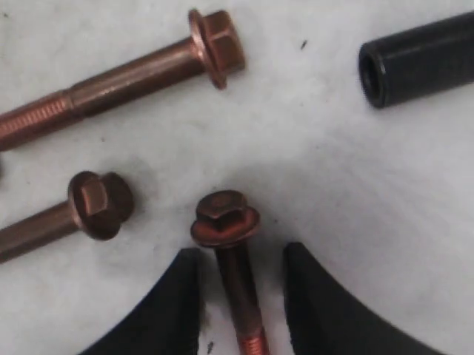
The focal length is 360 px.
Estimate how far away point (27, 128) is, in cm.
9.3
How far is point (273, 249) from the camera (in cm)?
11.0
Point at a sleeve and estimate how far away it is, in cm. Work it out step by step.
Pixel: (422, 59)
Edges: (411, 28), (430, 94)
Size in the image = √((430 - 411)² + (94 - 28)²) = 69 px
Physical size ≈ 1.7 cm
Distance = focal length × physical size / size in the image = 360 × 1.7 / 69 = 8.9 cm
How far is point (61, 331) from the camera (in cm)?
11.5
